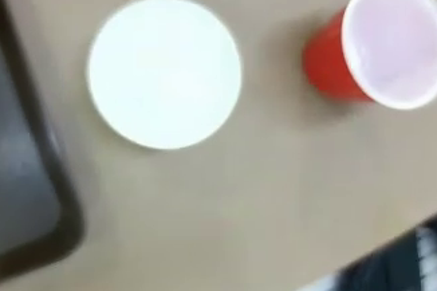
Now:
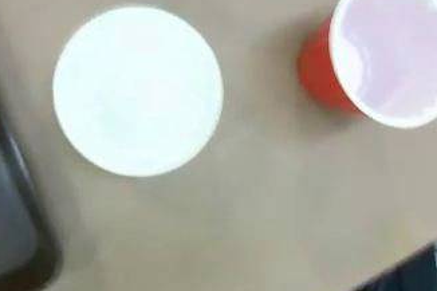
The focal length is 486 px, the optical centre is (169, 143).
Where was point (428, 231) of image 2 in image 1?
[415, 213]
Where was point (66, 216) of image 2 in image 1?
[88, 190]
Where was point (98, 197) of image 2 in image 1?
[119, 173]
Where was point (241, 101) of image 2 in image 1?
[253, 88]
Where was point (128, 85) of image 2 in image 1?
[155, 67]
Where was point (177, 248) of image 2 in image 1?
[191, 222]
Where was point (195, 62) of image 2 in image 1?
[218, 48]
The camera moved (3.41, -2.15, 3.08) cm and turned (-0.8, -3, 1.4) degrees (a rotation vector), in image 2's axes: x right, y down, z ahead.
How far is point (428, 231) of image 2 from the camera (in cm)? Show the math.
Same point in image 1: (415, 213)
Lens distortion: too large to triangulate
Depth by eye ~ 37.9 cm
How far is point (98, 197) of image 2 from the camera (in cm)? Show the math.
Same point in image 1: (119, 173)
Lens distortion: small
With the camera's turn undone = (119, 173) rotated by (0.8, 3, -1.4) degrees = (145, 167)
Parallax in x = 145 - 98 = 47 px
Pixels from centre = 145 - 169 = -24 px
Depth = (focal length * move right - pixels from centre * move ahead) / parallax = (486 * 3.41 - (-24) * 3.08) / 47 = (1657.26 - (-73.92)) / 47 = 1731.18 / 47 = 36.8 cm
